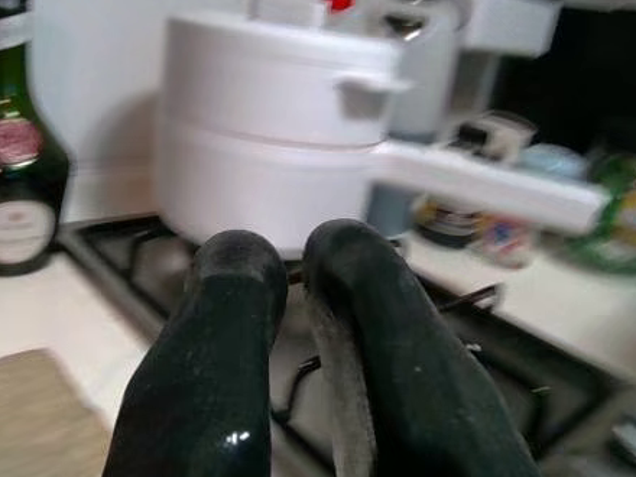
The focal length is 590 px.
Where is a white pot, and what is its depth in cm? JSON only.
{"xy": [245, 77], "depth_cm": 41.5}
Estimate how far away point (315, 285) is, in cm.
9.5
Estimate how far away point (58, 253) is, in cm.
51.9
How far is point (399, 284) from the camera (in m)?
0.08
